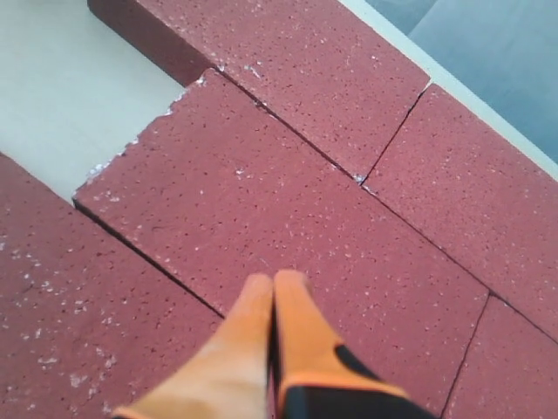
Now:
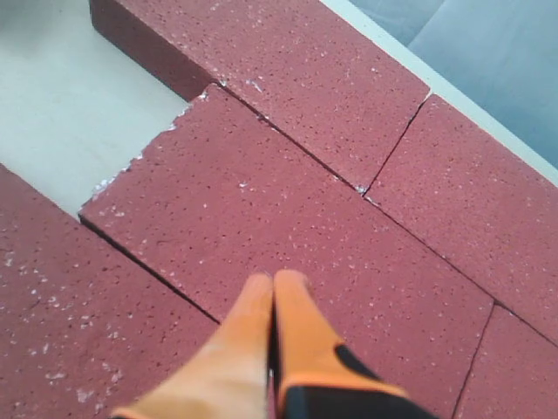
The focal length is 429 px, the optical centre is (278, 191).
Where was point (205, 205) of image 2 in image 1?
[201, 191]
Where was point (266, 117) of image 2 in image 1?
[264, 103]
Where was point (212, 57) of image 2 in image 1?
[210, 41]
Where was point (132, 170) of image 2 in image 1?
[127, 155]
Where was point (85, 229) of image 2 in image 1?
[79, 213]
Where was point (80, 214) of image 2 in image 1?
[74, 198]
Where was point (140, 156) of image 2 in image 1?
[136, 141]
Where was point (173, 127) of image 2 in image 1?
[169, 111]
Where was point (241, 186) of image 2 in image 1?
[238, 173]
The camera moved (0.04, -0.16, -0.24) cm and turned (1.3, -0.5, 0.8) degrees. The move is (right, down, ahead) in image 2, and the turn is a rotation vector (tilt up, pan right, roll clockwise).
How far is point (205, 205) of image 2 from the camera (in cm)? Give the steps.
In image 1: (201, 191)
Lens distortion: small
Without the rotation = (201, 191) rotated by (-1.3, 0.5, -0.8) degrees = (205, 202)
Shift in y = 202 - 205 = -3 px, too small to triangulate
Estimated depth ≈ 25.0 cm
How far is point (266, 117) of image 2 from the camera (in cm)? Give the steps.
In image 1: (264, 103)
Lens distortion: small
Without the rotation = (264, 103) rotated by (-1.3, 0.5, -0.8) degrees = (267, 113)
Shift in y = 113 - 117 = -4 px, too small to triangulate
Estimated depth ≈ 28.2 cm
